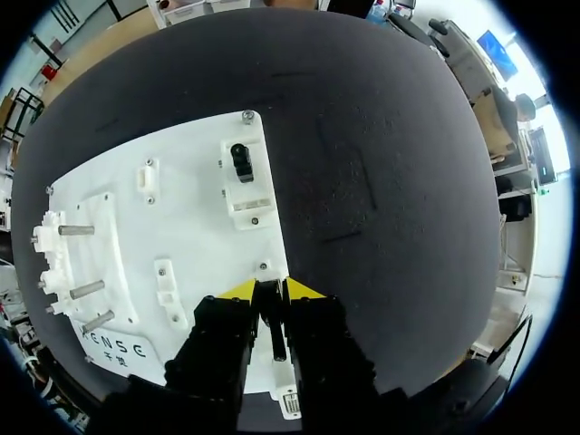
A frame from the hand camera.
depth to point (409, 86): 17.0 centimetres
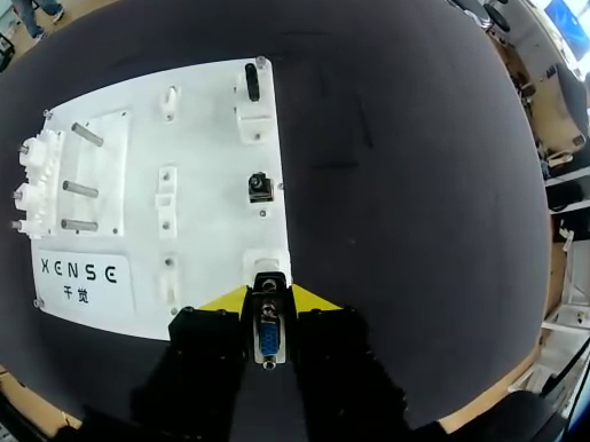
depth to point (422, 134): 21.5 centimetres
